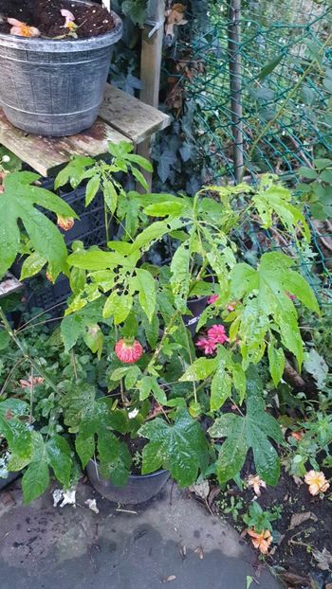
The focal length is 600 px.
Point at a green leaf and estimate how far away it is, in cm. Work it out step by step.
Position in the image: (249, 438)
Edge pixels: (232, 477), (251, 377)
Size in pixels = sqrt((251 - 232)^2 + (477 - 377)^2) = 102 px
True size ≈ 22.1 cm
Depth = focal length * true size / size in pixels = 600 * 22.1 / 102 = 130.0 cm
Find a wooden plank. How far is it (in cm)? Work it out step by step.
Position in the image: (131, 116)
Edge pixels: (103, 100), (161, 130)
Size in pixels = sqrt((161 - 103)^2 + (130 - 100)^2) = 65 px
True size ≈ 16.7 cm
Depth = focal length * true size / size in pixels = 600 * 16.7 / 65 = 154.2 cm
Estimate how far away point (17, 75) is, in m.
1.304
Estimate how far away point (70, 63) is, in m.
1.288
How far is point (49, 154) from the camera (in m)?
1.376
